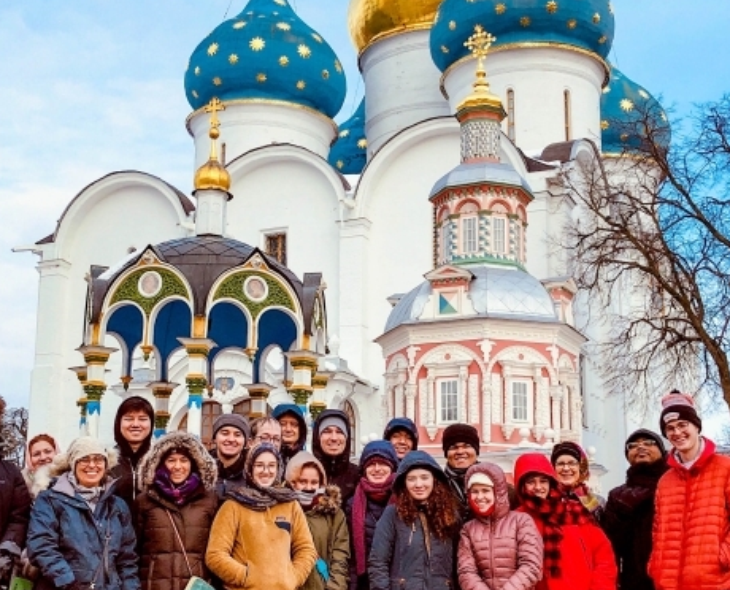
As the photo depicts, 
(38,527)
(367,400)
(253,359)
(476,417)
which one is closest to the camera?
(38,527)

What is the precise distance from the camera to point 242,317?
12340 millimetres

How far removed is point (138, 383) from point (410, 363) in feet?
17.5

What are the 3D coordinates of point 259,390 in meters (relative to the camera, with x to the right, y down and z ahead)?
(-1.01, 0.92, 10.67)

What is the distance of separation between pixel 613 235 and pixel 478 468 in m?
13.8

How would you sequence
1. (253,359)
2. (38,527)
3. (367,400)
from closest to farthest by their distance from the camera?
(38,527), (253,359), (367,400)

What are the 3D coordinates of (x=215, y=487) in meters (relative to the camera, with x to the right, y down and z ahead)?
(-0.65, 0.84, 4.81)

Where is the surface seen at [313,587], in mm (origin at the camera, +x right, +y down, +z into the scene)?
(-218, 1237, 4696)

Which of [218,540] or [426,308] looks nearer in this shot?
[218,540]

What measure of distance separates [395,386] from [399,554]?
45.2 ft

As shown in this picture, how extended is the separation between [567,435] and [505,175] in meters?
4.66

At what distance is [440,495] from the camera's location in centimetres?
463

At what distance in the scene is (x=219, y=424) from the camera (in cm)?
532

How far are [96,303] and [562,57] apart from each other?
15726 mm

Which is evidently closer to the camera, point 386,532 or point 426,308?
point 386,532

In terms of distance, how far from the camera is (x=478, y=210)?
19.2m

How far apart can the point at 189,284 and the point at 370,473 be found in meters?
6.07

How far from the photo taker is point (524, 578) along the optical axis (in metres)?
4.37

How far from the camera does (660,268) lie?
61.6 ft

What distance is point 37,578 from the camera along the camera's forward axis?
423 centimetres

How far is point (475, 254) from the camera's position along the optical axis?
19.0 metres

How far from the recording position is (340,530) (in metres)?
4.82

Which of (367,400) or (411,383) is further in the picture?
(367,400)
